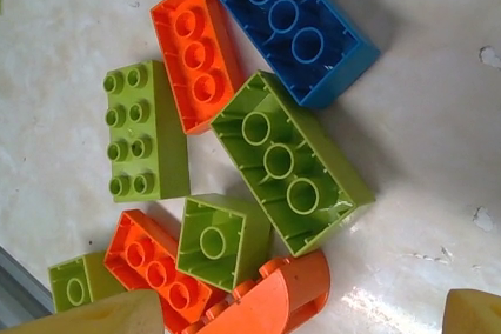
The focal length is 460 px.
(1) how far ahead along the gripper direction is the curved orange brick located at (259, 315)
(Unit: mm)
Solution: 49mm
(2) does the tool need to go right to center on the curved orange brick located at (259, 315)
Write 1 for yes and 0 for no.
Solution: 0
